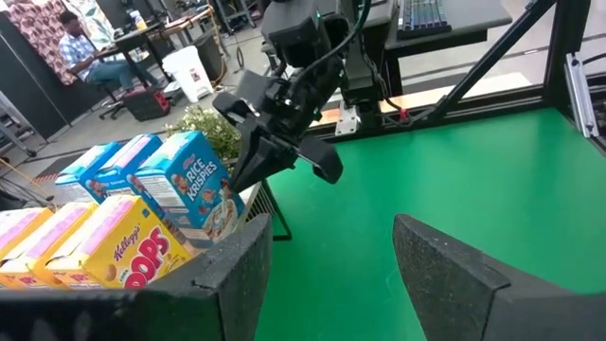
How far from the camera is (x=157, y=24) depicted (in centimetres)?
398.8

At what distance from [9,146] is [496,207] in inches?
223.48

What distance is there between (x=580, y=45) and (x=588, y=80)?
75 millimetres

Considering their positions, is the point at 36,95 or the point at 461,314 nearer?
the point at 461,314

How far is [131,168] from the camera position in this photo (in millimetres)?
331

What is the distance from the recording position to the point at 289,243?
530 mm

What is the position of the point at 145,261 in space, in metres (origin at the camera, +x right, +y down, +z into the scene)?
(-0.137, 0.076, 0.261)

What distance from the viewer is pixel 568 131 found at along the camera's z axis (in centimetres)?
53.6

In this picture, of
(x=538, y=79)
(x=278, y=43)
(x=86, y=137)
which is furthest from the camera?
(x=86, y=137)

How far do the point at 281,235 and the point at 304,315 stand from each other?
155 millimetres

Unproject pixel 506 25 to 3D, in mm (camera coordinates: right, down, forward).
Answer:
(578, -428, 875)

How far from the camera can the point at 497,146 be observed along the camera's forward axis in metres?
0.559

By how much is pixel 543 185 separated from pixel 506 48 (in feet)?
0.844

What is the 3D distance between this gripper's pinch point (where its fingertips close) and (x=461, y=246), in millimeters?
43

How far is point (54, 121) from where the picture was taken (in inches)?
184.03

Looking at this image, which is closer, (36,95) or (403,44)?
(403,44)

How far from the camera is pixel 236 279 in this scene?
6.8cm

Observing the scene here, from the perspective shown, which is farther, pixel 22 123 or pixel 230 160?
pixel 22 123

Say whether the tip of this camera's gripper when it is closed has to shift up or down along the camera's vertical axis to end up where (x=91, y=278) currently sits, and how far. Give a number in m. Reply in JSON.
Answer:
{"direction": "down", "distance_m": 0.056}

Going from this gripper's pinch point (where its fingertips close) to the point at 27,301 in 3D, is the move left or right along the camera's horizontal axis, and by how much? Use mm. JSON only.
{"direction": "left", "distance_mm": 42}

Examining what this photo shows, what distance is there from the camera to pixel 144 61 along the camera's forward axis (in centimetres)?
428.6

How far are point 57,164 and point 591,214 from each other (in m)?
4.680

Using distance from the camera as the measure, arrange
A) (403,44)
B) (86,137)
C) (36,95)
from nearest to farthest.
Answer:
(403,44), (86,137), (36,95)

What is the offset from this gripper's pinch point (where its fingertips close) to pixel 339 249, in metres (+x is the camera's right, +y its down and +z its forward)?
(0.044, 0.102, 0.381)

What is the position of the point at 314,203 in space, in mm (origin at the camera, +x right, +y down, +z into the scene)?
(18, 57, 591)

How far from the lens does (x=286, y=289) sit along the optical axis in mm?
461

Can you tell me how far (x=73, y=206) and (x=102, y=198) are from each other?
94 millimetres
